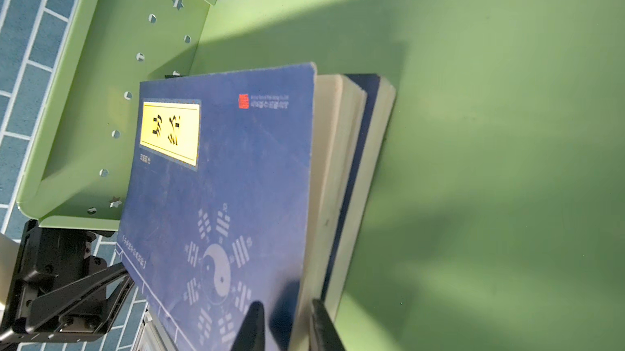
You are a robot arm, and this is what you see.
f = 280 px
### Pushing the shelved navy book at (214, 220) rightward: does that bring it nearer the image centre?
yes

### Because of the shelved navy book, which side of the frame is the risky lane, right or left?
left

